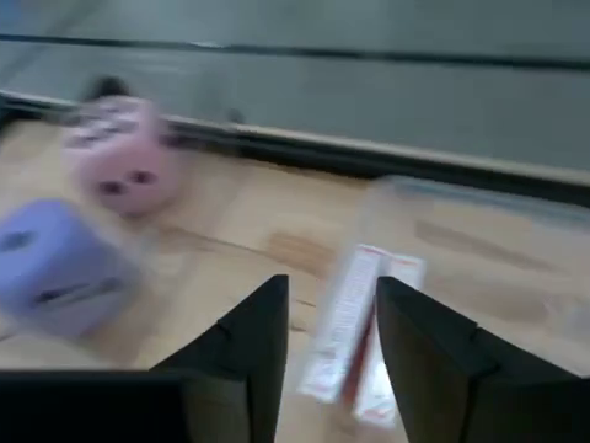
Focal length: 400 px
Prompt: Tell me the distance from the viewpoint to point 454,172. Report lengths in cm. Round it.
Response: 33 cm.

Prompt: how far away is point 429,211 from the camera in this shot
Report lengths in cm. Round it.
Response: 33 cm.

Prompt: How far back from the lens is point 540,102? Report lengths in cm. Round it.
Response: 141 cm.

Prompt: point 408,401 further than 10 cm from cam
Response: No.

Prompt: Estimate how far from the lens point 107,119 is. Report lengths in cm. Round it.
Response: 35 cm.

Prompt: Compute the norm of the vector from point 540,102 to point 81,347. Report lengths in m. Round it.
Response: 1.60 m.

